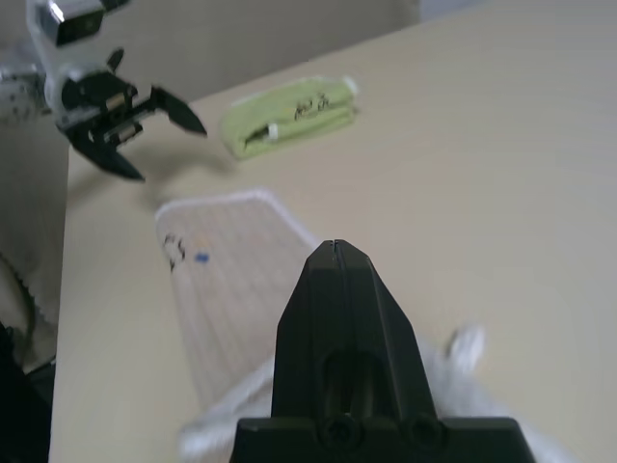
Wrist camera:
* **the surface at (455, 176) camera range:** 12 inches
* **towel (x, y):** (241, 317)
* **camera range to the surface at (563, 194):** 11 inches
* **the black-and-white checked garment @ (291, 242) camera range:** black-and-white checked garment not found
